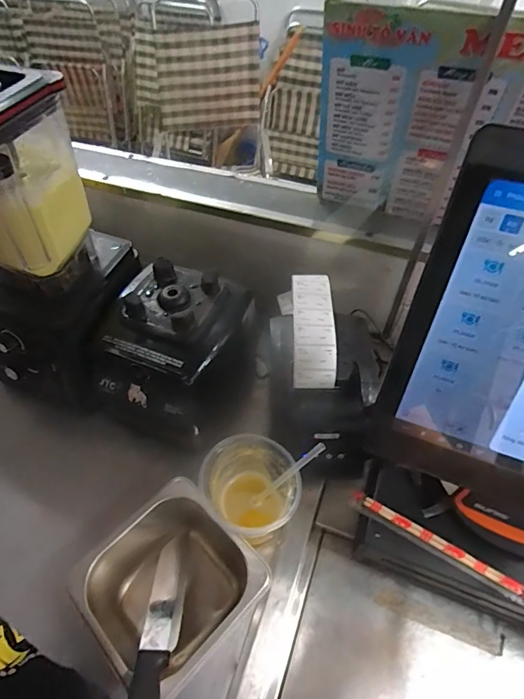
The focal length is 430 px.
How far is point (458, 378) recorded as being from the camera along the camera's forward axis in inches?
12.82

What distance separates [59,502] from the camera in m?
0.603

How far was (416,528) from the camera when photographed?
1.690 ft

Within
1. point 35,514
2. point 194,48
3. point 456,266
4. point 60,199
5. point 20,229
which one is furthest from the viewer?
point 194,48

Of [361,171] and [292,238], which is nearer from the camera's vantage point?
[361,171]

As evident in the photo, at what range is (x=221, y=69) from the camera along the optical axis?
1.960 metres

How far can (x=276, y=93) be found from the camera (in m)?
2.245

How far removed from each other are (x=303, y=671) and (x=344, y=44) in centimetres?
71.9

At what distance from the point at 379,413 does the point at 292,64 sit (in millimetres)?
2372

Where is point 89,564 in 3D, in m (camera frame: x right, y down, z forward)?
(-0.187, 0.232, 0.464)

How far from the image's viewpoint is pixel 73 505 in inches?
23.66

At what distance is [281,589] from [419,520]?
7.45 inches

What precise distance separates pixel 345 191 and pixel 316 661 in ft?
2.107

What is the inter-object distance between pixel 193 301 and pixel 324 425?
0.241 meters

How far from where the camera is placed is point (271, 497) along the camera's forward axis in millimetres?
552

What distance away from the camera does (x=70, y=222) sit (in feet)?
1.865

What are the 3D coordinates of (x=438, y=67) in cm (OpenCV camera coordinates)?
(18.9, -30.6, 47.3)

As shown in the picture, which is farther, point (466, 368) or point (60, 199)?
point (60, 199)

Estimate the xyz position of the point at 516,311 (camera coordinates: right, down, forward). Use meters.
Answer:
(0.167, -0.026, 0.296)

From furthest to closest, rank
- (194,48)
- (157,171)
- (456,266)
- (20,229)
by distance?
1. (194,48)
2. (157,171)
3. (20,229)
4. (456,266)

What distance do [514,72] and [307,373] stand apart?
38.9 cm

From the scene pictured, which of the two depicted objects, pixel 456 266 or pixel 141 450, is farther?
pixel 141 450

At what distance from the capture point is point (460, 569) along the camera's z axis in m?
0.500
